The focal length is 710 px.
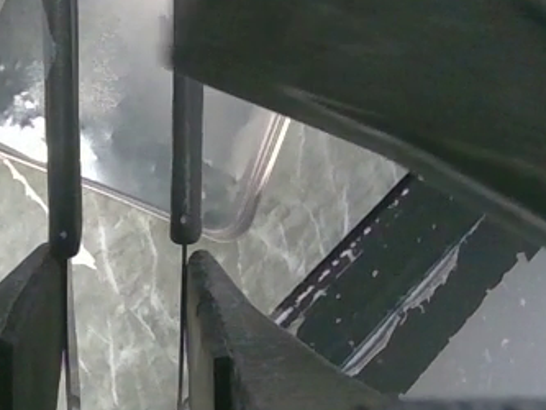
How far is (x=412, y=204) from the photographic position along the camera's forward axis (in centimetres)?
50.6

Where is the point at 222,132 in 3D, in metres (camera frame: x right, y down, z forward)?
(-0.031, -0.043, 0.418)

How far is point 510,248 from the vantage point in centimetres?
56.0

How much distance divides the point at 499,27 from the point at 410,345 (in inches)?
18.13

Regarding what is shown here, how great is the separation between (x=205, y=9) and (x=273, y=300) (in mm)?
388

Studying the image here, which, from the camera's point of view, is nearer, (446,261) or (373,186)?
(373,186)

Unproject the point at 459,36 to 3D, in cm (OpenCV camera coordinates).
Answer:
(1.9, -1.7, 7.6)

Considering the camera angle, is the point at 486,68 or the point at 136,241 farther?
the point at 136,241

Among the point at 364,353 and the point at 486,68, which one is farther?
the point at 364,353

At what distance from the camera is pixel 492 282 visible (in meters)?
0.554

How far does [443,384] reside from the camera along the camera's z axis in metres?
0.541

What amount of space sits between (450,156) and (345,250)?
397 millimetres

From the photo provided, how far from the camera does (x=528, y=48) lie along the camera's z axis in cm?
7.7

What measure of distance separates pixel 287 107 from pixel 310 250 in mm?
385

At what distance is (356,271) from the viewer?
48.5cm

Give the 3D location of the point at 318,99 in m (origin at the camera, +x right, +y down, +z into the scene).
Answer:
(0.005, -0.012, 0.081)

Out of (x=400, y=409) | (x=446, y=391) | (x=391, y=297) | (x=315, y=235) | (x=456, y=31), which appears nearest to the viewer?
(x=400, y=409)

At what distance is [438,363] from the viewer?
0.534 meters

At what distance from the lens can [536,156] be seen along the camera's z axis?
88 millimetres

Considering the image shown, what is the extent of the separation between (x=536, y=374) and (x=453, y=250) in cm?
14.1

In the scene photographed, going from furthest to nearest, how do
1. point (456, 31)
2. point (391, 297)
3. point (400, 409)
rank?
point (391, 297) > point (456, 31) > point (400, 409)

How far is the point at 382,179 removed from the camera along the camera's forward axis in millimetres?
491

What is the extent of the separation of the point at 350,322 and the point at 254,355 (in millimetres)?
404
